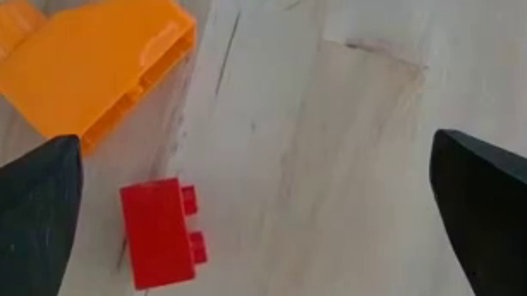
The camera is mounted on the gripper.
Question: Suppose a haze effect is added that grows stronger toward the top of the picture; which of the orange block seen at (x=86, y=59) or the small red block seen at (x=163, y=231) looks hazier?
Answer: the orange block

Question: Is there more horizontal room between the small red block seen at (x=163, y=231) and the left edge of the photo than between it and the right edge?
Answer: no

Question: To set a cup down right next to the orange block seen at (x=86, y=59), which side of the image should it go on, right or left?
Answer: left

